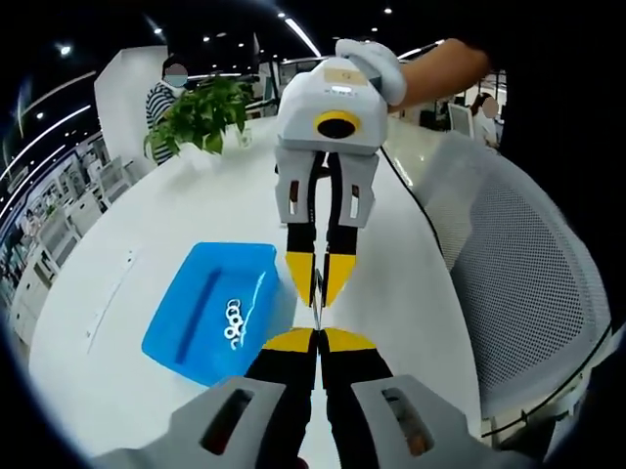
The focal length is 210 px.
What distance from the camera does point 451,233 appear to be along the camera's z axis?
0.324 meters

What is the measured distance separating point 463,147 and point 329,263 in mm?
344

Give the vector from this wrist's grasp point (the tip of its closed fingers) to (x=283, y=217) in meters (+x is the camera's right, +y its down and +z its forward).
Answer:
(-0.030, -0.073, 0.041)

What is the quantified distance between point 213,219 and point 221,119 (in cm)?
35.8

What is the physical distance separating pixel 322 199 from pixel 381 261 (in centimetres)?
18.6

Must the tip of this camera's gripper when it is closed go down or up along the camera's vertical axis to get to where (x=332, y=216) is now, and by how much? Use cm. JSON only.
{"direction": "up", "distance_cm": 7.4}

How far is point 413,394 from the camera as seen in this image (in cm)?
4.4

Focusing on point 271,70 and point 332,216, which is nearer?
point 332,216

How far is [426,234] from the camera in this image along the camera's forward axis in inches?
11.87

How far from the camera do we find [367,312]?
8.53 inches

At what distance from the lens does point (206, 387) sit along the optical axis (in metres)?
0.151

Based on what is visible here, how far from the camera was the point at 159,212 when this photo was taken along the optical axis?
1.465 feet

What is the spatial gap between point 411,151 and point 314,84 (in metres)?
3.325

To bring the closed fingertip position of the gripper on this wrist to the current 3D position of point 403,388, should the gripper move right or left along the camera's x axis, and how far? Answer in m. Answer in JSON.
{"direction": "right", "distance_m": 0.024}

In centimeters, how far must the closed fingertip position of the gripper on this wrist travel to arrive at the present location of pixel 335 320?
10.4

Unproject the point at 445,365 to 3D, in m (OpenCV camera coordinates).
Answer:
(0.132, 0.135, 0.151)

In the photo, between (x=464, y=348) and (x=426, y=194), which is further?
(x=426, y=194)

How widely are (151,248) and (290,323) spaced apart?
35.1 cm

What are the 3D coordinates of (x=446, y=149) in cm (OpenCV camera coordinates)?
(25.2, -17.0, 32.2)

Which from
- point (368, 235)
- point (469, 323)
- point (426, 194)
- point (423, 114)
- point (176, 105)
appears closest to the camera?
point (469, 323)

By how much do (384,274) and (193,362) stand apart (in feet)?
0.856

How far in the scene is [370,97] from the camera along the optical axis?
94mm

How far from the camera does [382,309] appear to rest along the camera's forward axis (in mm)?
217

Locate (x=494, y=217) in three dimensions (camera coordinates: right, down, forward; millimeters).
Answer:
(258, -27, 219)

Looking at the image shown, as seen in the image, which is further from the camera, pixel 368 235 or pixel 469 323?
pixel 368 235

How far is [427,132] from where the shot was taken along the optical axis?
3.879 meters

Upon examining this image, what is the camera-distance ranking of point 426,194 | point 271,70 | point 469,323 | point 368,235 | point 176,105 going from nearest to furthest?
1. point 469,323
2. point 368,235
3. point 426,194
4. point 176,105
5. point 271,70
